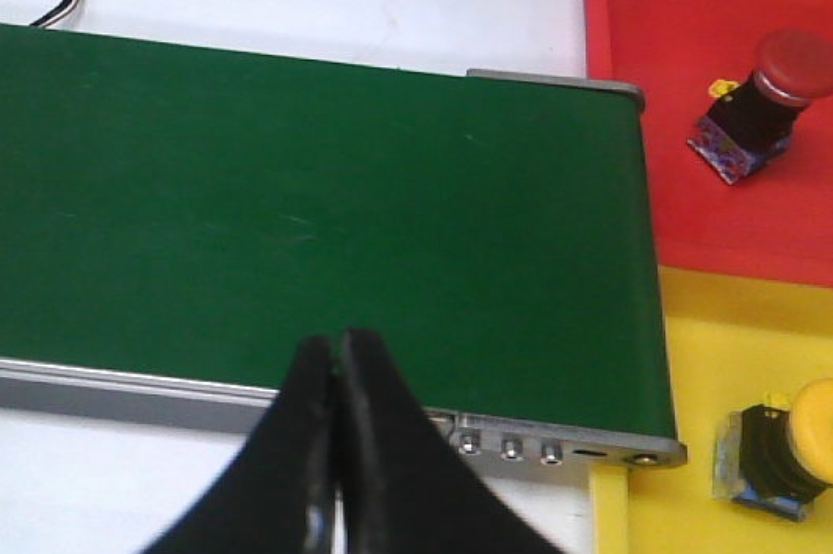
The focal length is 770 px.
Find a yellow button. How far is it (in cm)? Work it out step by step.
Position in the image: (814, 421)
Endpoints: (814, 382), (814, 476)
Size in the image = 476 - 382 = 94 px
Physical size ≈ 3.1 cm
Distance = focal length · physical size / size in the image = 770 · 3.1 / 94 = 25.4 cm
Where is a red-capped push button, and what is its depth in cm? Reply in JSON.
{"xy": [797, 61], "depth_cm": 34.4}
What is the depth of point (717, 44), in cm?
44.9
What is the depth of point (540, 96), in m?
0.34
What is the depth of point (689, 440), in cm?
33.2
